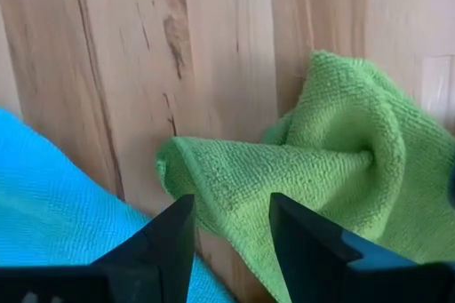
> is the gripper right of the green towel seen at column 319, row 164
No.
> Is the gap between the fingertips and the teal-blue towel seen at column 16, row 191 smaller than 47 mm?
No.
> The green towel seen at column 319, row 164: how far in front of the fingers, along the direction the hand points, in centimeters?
~2.7 cm.
